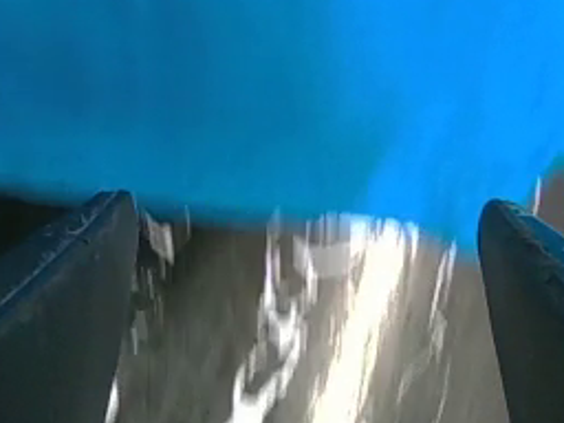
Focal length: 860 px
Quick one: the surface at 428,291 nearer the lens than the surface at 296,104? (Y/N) N
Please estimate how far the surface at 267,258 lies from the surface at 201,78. about 44 millimetres
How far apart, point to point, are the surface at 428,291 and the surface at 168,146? about 75 millimetres
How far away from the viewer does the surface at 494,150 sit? about 195 millimetres
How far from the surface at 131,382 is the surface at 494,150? about 94 millimetres
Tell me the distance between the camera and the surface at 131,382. about 183 millimetres
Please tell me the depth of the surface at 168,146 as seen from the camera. about 167 millimetres
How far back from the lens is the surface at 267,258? about 188 millimetres
